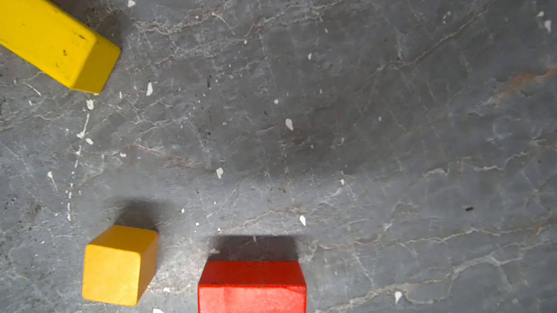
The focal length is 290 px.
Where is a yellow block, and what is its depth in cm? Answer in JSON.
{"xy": [8, 12], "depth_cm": 13.5}
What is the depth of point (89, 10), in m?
0.162
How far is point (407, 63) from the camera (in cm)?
16.7
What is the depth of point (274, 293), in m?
0.155
